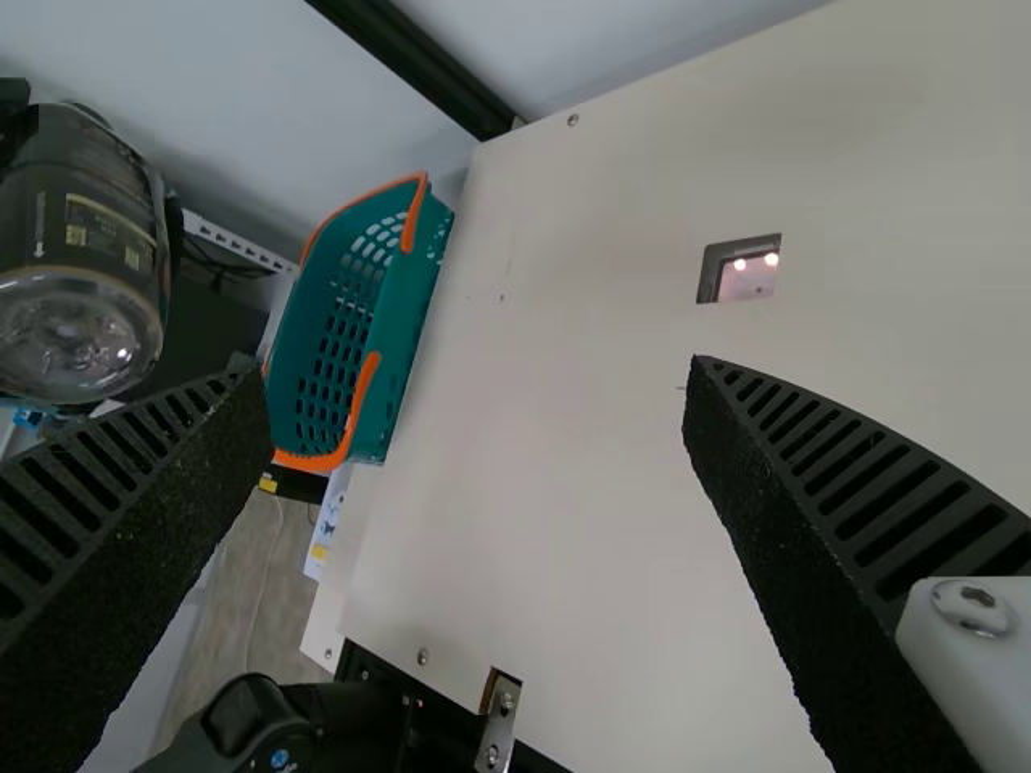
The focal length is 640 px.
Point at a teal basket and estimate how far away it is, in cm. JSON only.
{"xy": [342, 358], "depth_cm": 93.3}
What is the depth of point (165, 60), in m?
0.89
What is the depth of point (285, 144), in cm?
104.8
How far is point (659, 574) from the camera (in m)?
0.44
